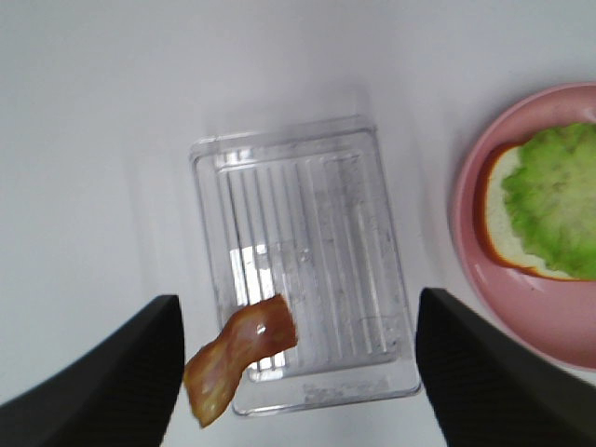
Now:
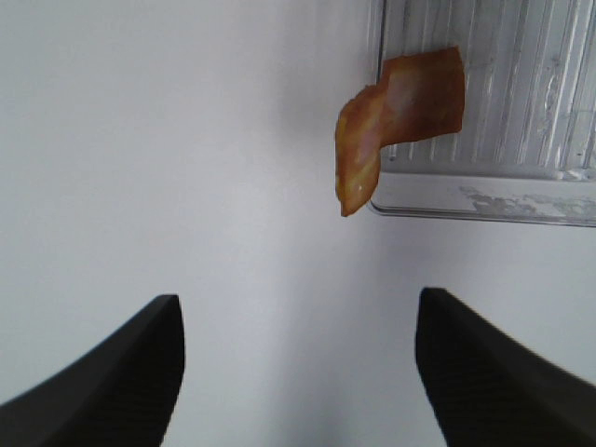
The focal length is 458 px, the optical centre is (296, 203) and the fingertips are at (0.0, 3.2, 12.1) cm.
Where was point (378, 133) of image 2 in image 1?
[222, 367]
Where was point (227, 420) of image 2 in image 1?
out of view
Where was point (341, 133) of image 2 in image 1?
[187, 379]
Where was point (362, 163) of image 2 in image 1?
[210, 390]
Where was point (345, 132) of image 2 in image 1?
[188, 379]
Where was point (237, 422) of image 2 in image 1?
out of view
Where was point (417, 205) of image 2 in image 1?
[268, 405]
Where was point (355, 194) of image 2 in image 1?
[208, 412]
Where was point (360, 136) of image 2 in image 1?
[204, 375]
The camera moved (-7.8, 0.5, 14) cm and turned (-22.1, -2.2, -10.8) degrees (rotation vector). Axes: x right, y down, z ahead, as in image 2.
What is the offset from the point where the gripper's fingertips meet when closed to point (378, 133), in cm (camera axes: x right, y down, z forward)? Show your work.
Match in image 1: (222, 367)
Lens distortion: small
Without the rotation = (222, 367) rotated by (22.1, 2.2, 10.8) degrees = (232, 170)
Disparity in x = 232 - 378 = -146 px
Pixels from centre = 232 - 296 = -64 px
Depth = (focal length * move right - pixels from centre * move ahead) / disparity = (458 * (-7.8) - (-64) * 14) / (-146) = (-3572.4 - (-896)) / (-146) = -2676.4 / (-146) = 18.3 cm
Right of the camera = (x - centre x) * depth / focal length = (378 - 296) * 18.3 / 458 = 3.3 cm
Down from the camera = (y - centre y) * depth / focal length = (133 - 203) * 18.3 / 458 = -2.8 cm
Offset = (right, down, depth) - fingertips = (3.3, -2.8, 18.3) - (0.0, 3.2, 12.1) = (3.3, -6.0, 6.2) cm
Between the fingers? no
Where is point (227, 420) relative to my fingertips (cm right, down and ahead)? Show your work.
Match in image 1: out of view, so can't triangulate
Estimated depth: about 31.1 cm
Right of the camera: about -4.6 cm
Down from the camera: about 14.6 cm
Offset = (right, down, depth) - fingertips = (-4.6, 14.6, 31.1) - (0.0, 3.2, 12.1) = (-4.6, 11.4, 19.0) cm
Between the fingers? no
